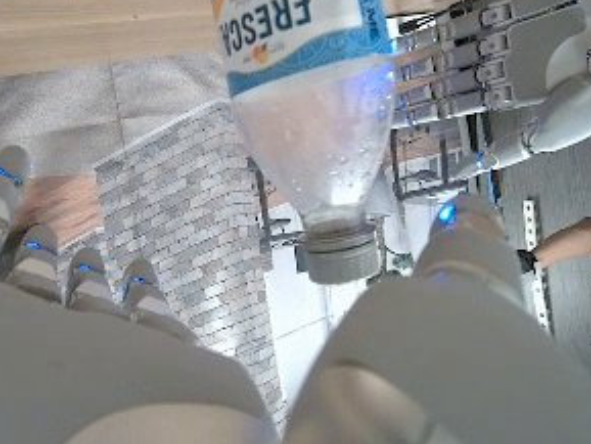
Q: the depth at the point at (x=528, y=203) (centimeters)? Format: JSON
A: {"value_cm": 218.5}
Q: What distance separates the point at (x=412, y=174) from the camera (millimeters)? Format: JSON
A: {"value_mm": 1080}
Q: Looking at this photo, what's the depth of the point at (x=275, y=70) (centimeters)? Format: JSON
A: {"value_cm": 16.0}
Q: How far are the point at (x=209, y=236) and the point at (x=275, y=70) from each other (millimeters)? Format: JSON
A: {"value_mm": 623}
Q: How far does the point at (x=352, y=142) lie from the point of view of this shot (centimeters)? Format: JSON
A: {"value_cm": 17.1}
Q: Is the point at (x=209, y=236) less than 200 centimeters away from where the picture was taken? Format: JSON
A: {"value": true}
